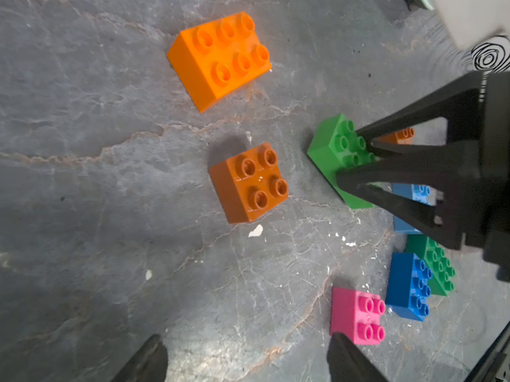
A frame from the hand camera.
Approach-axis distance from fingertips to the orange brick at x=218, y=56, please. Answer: Around 3 inches.
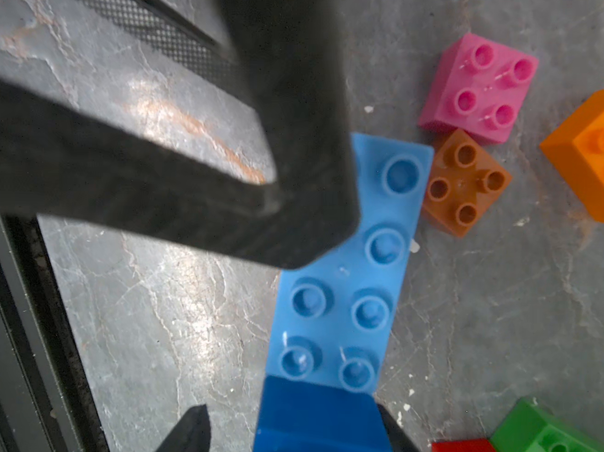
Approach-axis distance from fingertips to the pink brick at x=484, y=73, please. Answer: Around 3 inches.
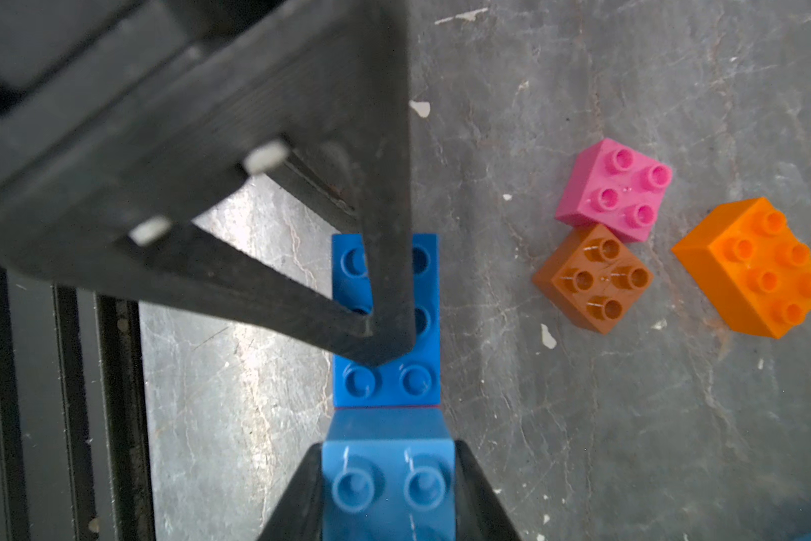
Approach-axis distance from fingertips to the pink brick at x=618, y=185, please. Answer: Around 3 inches.
